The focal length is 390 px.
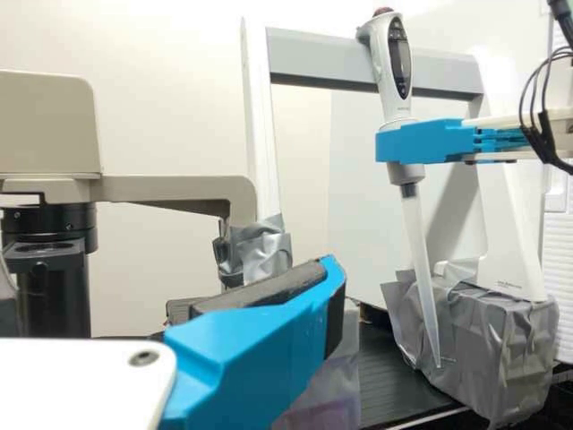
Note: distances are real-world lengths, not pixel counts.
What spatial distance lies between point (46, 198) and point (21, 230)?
0.03 metres

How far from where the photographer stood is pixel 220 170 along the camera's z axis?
0.95 meters

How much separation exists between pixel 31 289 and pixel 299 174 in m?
0.81

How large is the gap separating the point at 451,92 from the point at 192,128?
64.2 centimetres

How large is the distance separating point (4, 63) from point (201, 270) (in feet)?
1.98

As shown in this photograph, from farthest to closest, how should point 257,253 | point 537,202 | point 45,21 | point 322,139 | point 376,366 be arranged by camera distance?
point 322,139, point 45,21, point 376,366, point 537,202, point 257,253

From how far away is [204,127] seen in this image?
93.4cm

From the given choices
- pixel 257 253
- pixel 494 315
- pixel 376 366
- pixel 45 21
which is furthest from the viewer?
pixel 45 21

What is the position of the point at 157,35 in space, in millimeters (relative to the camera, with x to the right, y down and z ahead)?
(-293, -409, 895)

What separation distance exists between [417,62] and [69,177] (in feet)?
1.12

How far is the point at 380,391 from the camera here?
17.26 inches

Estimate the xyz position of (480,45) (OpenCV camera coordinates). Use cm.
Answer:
(23.0, -20.2, 46.9)

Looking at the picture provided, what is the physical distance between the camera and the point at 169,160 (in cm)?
91.2

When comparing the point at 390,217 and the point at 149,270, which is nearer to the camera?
the point at 390,217

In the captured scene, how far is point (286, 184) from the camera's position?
102.7cm

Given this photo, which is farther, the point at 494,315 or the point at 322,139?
the point at 322,139

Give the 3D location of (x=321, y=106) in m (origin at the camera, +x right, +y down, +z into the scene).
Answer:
(0.095, -0.293, 1.050)

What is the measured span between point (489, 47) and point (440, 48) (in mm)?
66

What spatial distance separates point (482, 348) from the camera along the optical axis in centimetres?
39.3

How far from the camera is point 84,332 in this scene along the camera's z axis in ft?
0.99

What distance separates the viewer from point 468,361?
40.6 cm

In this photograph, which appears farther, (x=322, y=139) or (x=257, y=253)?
(x=322, y=139)

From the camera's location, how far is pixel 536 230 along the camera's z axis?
17.22 inches
